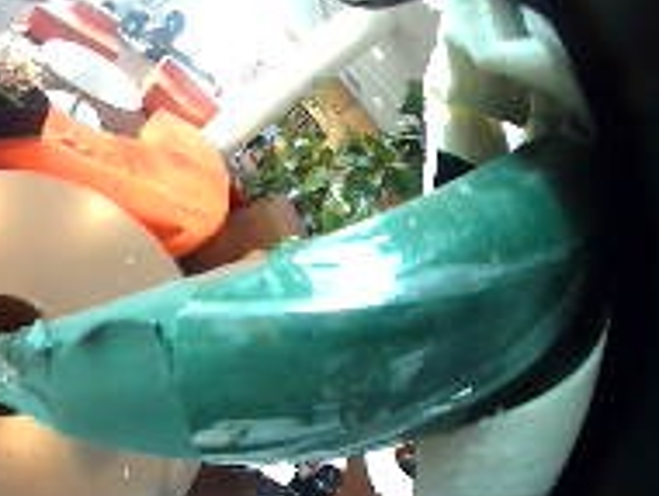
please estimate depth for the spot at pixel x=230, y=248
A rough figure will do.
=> 267 cm
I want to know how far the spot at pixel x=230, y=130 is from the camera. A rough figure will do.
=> 299 cm
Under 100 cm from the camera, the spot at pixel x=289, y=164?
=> no
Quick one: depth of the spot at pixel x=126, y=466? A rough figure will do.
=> 30 cm
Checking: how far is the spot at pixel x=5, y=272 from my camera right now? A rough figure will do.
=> 19 cm
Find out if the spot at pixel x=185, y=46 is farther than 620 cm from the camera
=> no
